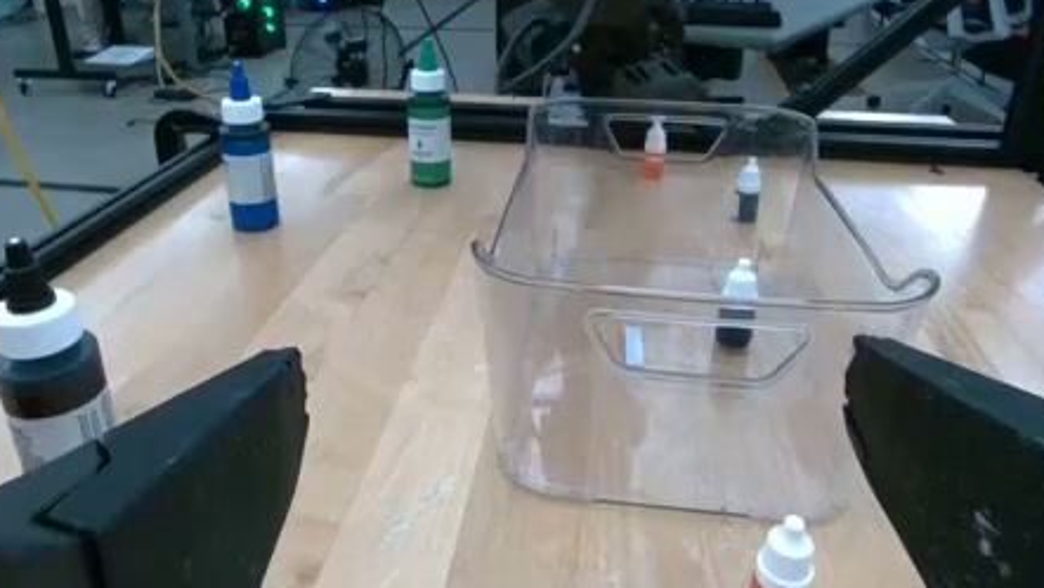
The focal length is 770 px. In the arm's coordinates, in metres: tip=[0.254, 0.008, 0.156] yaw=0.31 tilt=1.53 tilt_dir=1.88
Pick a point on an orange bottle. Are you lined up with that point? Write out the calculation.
Orange bottle: pixel (785, 560)
Spot straight below the gripper: below the image
Offset right in the image ≈ 0.079 m
Offset up in the image ≈ 0.084 m
Image right, in the arm's axes = (cos(yaw), sin(yaw)) = (cos(0.31), sin(0.31)) = (0.952, 0.305)
Image up, in the arm's axes = (-sin(yaw), cos(yaw)) = (-0.305, 0.952)
Move = offset right * image right + offset up * image up = 0.079 * (0.952, 0.305) + 0.084 * (-0.305, 0.952) = (0.050, 0.104) m
Goal = tip + move = (0.254, 0.008) + (0.050, 0.104) = (0.304, 0.112) m
Distance to move = sqrt(0.050^2 + 0.104^2) = 0.115 m
Lined up (within 0.02 m)? 0.115 >= 0.02, so no
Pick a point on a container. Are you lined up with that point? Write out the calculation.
Container: pixel (648, 419)
Spot straight below the gripper: below the image
Offset right in the image ≈ 0.045 m
Offset up in the image ≈ 0.137 m
Image right, in the arm's axes = (cos(yaw), sin(yaw)) = (cos(0.31), sin(0.31)) = (0.952, 0.305)
Image up, in the arm's axes = (-sin(yaw), cos(yaw)) = (-0.305, 0.952)
Move = offset right * image right + offset up * image up = 0.045 * (0.952, 0.305) + 0.137 * (-0.305, 0.952) = (0.001, 0.144) m
Goal = tip + move = (0.254, 0.008) + (0.001, 0.144) = (0.255, 0.152) m
Distance to move = sqrt(0.001^2 + 0.144^2) = 0.144 m
Lined up (within 0.02 m)? 0.144 >= 0.02, so no
